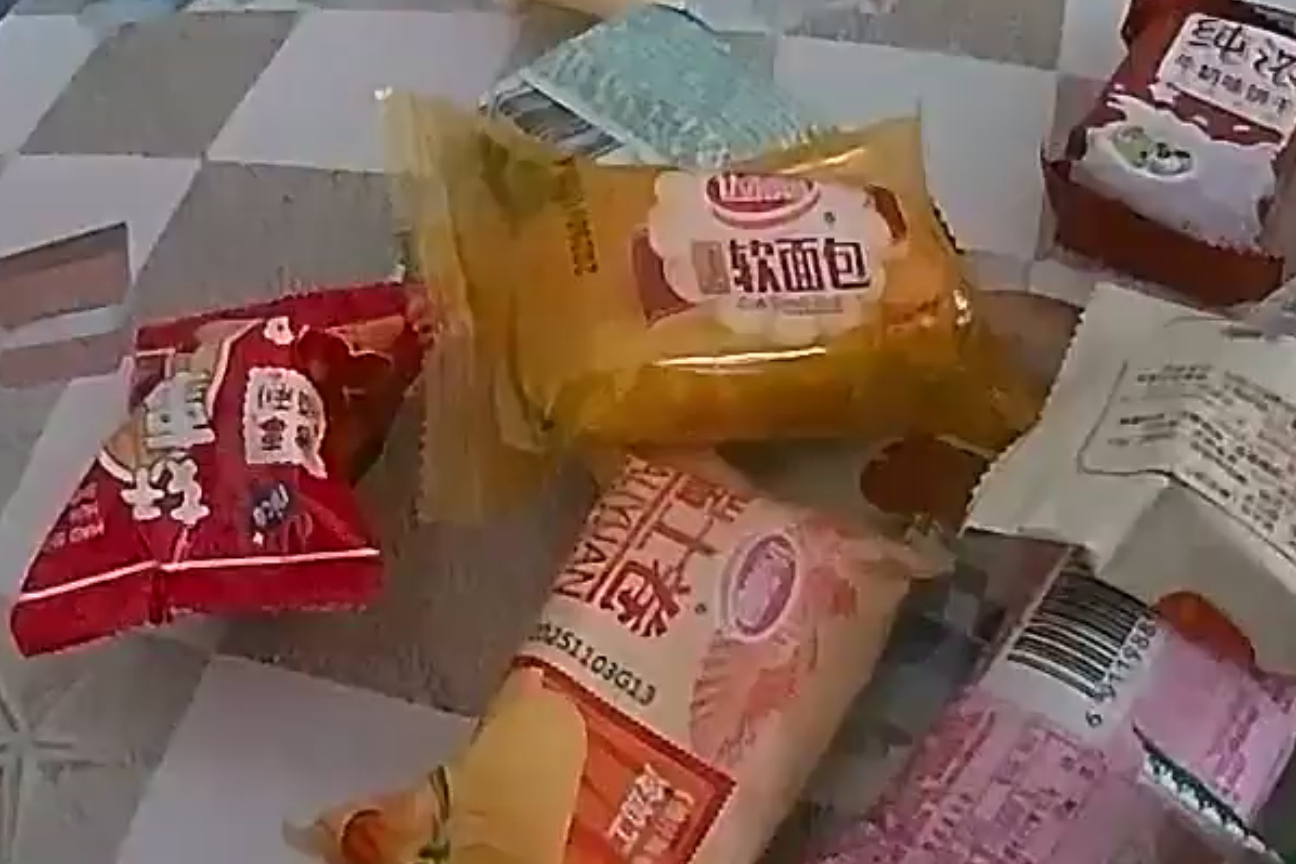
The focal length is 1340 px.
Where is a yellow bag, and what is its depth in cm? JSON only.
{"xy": [792, 299], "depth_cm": 20.2}
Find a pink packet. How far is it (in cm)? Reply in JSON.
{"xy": [1056, 780], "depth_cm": 16.9}
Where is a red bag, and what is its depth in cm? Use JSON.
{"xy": [213, 496], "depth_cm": 21.4}
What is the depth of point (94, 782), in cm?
23.8
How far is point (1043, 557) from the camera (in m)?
0.222
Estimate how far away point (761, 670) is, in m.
0.190
